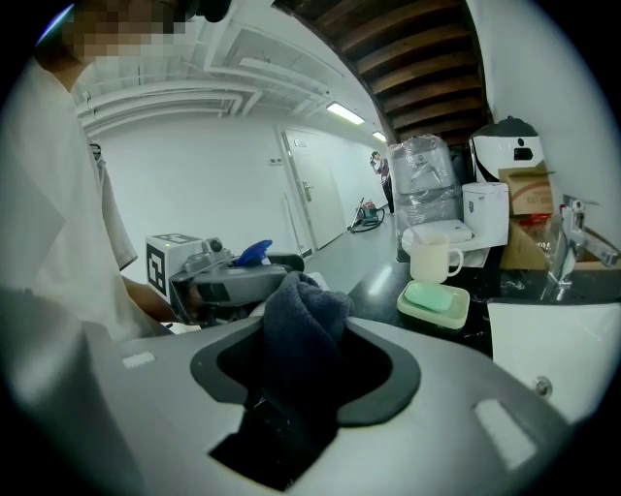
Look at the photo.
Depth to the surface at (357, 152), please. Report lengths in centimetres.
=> ~332.6cm
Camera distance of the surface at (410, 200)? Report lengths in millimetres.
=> ~1027mm
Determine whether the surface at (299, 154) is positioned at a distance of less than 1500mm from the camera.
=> no
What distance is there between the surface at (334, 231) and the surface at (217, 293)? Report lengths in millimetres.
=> ~2640mm
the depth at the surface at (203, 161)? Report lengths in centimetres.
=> ~131.1cm
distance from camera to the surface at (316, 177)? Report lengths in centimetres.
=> ~237.8cm
